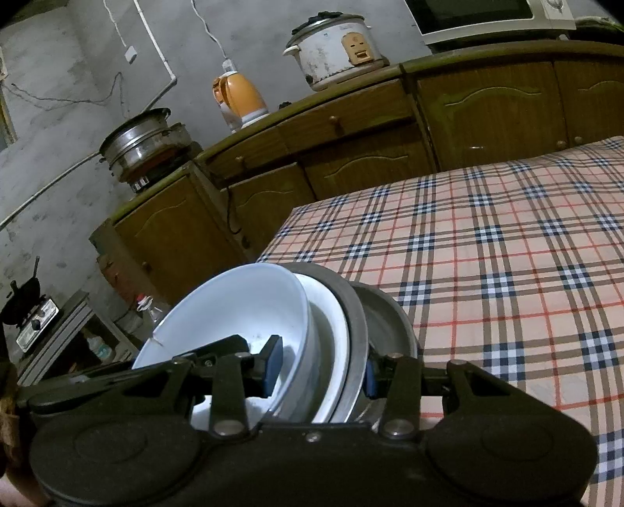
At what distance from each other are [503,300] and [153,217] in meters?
1.121

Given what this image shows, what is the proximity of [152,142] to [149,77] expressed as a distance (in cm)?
86.9

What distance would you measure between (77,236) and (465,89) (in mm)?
2174

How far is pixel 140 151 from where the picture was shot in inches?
35.98

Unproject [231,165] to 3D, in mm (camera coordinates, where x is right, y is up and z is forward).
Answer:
(-279, 373, 929)

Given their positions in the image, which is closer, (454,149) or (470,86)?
(470,86)

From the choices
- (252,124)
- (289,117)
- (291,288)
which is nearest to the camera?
(291,288)

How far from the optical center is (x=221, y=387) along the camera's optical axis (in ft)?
0.238

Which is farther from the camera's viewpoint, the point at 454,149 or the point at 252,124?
the point at 252,124

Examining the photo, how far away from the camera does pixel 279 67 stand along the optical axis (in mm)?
1062

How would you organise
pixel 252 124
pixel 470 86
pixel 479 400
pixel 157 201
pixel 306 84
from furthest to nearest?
pixel 306 84
pixel 157 201
pixel 252 124
pixel 470 86
pixel 479 400

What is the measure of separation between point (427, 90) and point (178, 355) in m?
0.717

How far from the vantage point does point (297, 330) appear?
149mm

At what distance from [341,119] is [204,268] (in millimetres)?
794

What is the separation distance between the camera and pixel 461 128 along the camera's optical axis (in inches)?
22.57

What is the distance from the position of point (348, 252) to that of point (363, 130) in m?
0.400

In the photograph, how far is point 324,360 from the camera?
0.387 feet

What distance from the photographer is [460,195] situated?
44.4 centimetres

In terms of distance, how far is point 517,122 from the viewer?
1.611 feet

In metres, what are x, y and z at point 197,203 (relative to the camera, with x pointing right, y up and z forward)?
(-0.437, 0.268, 1.026)

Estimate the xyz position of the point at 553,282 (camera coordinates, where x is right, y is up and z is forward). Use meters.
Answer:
(0.262, -0.010, 0.235)

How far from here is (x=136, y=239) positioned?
3.280ft

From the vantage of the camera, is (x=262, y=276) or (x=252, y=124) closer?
(x=262, y=276)
